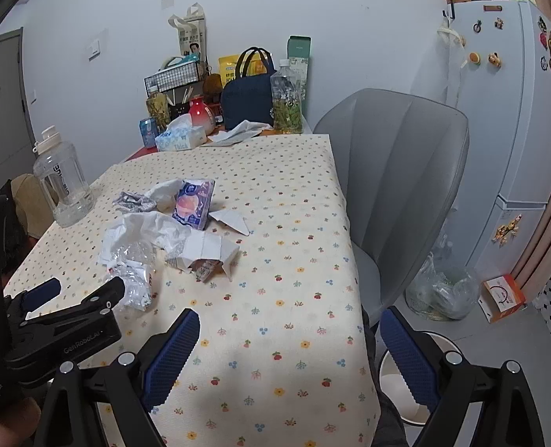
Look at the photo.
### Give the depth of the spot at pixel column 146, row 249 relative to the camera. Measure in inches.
Roughly 10.7 inches.

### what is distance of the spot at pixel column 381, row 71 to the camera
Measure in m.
Roughly 0.869 meters from the viewpoint.

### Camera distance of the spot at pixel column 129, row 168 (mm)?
Depth: 625 millimeters.

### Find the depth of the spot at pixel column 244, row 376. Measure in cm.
The depth is 16.5 centimeters.

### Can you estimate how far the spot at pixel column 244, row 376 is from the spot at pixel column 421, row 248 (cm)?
That's roughly 41.8 centimeters.

